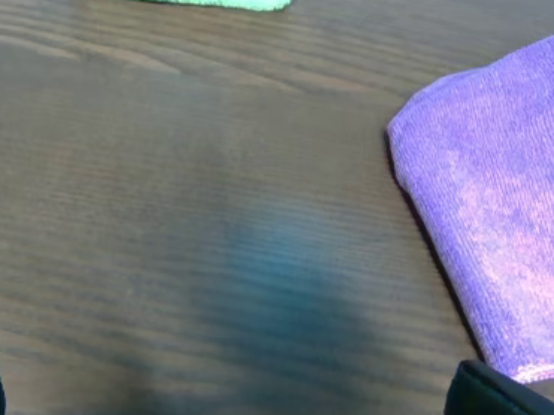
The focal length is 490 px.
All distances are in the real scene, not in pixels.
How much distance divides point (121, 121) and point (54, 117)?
0.04 m

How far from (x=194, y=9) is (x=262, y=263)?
19.8 centimetres

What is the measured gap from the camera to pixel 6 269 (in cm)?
19.8

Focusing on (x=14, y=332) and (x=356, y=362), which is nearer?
(x=14, y=332)

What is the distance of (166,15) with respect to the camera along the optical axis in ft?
1.05

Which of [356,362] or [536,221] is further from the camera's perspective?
[536,221]

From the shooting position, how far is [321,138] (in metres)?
0.28

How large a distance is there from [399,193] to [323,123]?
6.0cm

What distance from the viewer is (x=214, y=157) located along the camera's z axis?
258 millimetres

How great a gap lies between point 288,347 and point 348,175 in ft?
0.34

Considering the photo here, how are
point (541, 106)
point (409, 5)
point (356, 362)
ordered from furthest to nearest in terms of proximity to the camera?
point (409, 5) > point (541, 106) > point (356, 362)

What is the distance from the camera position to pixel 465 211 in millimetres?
250

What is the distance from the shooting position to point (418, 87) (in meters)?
0.33

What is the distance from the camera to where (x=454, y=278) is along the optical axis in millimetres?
236

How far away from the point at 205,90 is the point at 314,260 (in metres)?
0.12

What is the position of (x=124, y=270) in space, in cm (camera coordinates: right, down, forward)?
(-6.8, 2.8, 21.0)

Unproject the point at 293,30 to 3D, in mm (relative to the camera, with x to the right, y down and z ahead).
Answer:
(10, -121, 336)

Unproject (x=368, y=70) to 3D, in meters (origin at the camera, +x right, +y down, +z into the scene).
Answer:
(0.058, -0.089, 0.326)

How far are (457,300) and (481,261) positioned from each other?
2.1 centimetres

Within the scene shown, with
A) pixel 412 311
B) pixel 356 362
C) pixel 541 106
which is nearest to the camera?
pixel 356 362

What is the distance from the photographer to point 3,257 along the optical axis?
0.20 m

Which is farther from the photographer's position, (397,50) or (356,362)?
(397,50)

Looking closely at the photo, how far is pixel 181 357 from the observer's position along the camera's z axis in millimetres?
194
